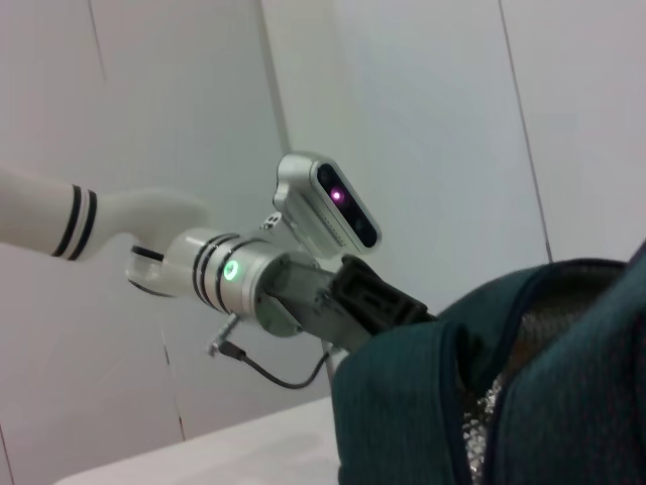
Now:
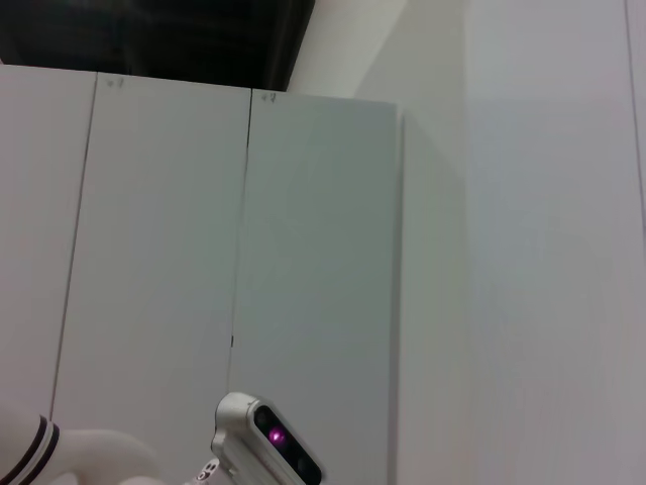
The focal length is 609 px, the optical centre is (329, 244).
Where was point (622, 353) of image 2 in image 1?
[475, 90]
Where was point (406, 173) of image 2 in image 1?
out of view
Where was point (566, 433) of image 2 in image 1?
[441, 175]
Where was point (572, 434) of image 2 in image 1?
[446, 174]
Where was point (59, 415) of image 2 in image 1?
out of view
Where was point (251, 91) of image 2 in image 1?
out of view
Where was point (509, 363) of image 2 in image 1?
[386, 134]
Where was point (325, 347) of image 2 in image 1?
[217, 175]
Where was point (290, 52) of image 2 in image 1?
out of view
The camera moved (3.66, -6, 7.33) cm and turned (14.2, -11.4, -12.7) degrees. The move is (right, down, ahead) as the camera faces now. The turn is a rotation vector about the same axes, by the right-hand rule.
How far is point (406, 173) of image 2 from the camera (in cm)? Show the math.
Match in image 1: out of view, so can't triangulate
Depth by eye ≈ 146.9 cm
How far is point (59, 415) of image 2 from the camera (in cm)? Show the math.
Match in image 1: out of view, so can't triangulate
Depth by eye ≈ 138.6 cm
